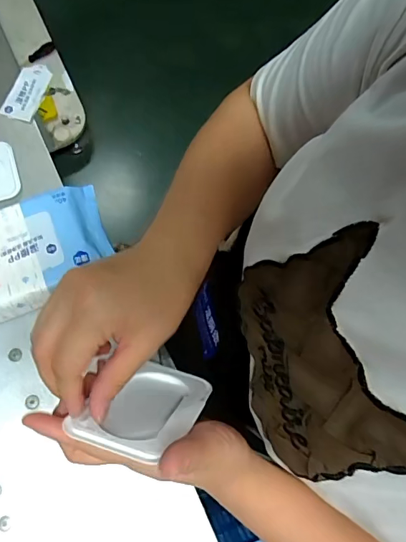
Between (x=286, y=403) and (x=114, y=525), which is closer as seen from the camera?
(x=286, y=403)

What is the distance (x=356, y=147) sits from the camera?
0.242m

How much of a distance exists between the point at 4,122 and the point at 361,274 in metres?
0.428

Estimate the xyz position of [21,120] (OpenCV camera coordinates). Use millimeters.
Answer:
(-217, -176, 474)

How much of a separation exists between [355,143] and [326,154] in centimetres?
2.0

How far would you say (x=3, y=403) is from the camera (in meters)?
0.392

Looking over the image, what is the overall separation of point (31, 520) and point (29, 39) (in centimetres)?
156.3

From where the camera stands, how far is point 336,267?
0.250 m

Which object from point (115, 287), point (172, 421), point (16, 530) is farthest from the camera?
point (16, 530)

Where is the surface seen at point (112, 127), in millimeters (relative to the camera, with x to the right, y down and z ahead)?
(-357, -538, 1557)

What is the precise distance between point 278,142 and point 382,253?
0.484ft

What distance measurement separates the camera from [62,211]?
1.361 ft

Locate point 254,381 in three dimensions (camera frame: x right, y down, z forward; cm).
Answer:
(3.3, 8.0, 31.2)

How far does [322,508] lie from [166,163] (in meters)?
1.422

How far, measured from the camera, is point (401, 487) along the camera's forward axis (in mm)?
230

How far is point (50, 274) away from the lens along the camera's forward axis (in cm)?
39.5

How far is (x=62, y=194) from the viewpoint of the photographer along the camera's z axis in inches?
16.49

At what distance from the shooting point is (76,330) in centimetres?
22.4

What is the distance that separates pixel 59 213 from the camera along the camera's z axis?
0.413 meters

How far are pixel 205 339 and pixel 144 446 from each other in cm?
26.6

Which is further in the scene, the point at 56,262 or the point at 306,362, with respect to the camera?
the point at 56,262

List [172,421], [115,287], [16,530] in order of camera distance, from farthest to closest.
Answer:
1. [16,530]
2. [172,421]
3. [115,287]

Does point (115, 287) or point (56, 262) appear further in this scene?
point (56, 262)
